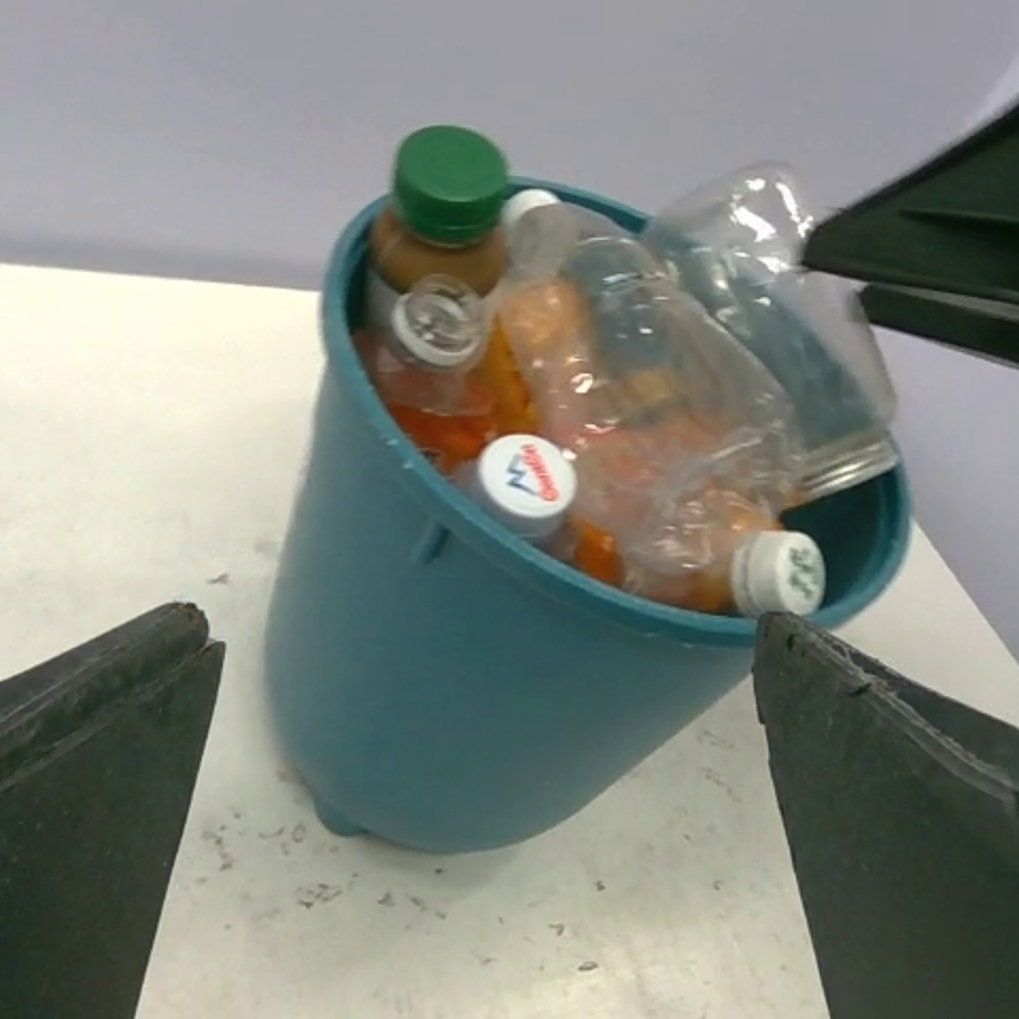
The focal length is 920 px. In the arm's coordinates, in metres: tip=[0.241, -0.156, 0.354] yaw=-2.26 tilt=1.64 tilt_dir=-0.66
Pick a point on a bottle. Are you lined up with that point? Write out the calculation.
Bottle: at (438, 238)
Going straight down, the gripper lands: below the picture
Gap right in the picture ≈ -0.004 m
Gap up in the picture ≈ 0.197 m
Picture right, in the arm's axes = (cos(yaw), sin(yaw)) = (cos(-2.26), sin(-2.26)) = (-0.636, -0.772)
Picture up, in the arm's axes = (-sin(yaw), cos(yaw)) = (0.772, -0.636)
Move = gap right · picture right + gap up · picture up = -0.004 · (-0.636, -0.772) + 0.197 · (0.772, -0.636) = (0.155, -0.122) m
Target = tip + move = (0.241, -0.156) + (0.155, -0.122) = (0.396, -0.278) m
Distance to move = √(0.155² + (-0.122)²) = 0.197 m
Lined up (within 0.02 m)? 0.197 ≥ 0.02, so no
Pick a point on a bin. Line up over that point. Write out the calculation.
Bin: at (480, 680)
Going straight down, the gripper lands: below the picture
Gap right in the picture ≈ 0.051 m
Gap up in the picture ≈ 0.090 m
Picture right, in the arm's axes = (cos(yaw), sin(yaw)) = (cos(-2.26), sin(-2.26)) = (-0.636, -0.772)
Picture up, in the arm's axes = (-sin(yaw), cos(yaw)) = (0.772, -0.636)
Move = gap right · picture right + gap up · picture up = 0.051 · (-0.636, -0.772) + 0.090 · (0.772, -0.636) = (0.037, -0.097) m
Target = tip + move = (0.241, -0.156) + (0.037, -0.097) = (0.278, -0.253) m
Distance to move = √(0.037² + (-0.097)²) = 0.104 m
Already lined up (within 0.02 m)? 0.104 ≥ 0.02, so no
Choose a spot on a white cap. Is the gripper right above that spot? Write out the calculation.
White cap: at (775, 567)
Going straight down, the gripper lands: below the picture
Gap right in the picture ≈ 0.122 m
Gap up in the picture ≈ 0.103 m
Picture right, in the arm's axes = (cos(yaw), sin(yaw)) = (cos(-2.26), sin(-2.26)) = (-0.636, -0.772)
Picture up, in the arm's axes = (-sin(yaw), cos(yaw)) = (0.772, -0.636)
Move = gap right · picture right + gap up · picture up = 0.122 · (-0.636, -0.772) + 0.103 · (0.772, -0.636) = (0.002, -0.160) m
Target = tip + move = (0.241, -0.156) + (0.002, -0.160) = (0.243, -0.316) m
Distance to move = √(0.002² + (-0.160)²) = 0.160 m
Lined up (within 0.02 m)? 0.160 ≥ 0.02, so no
